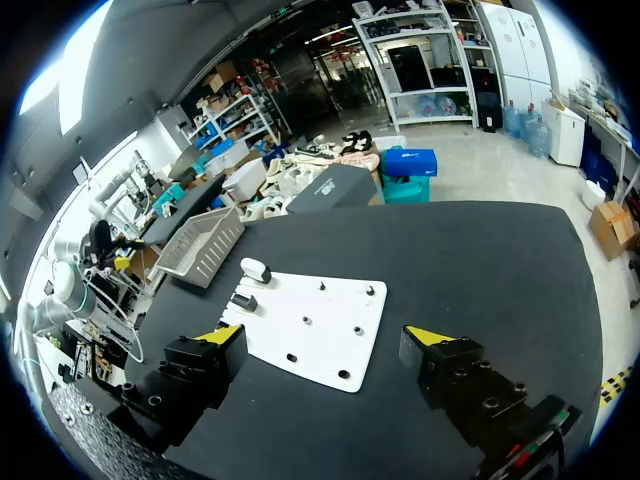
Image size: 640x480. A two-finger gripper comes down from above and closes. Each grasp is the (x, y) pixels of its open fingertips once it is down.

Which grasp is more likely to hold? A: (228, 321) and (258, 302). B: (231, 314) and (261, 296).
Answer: B

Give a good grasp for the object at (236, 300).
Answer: [[242, 316], [255, 294]]

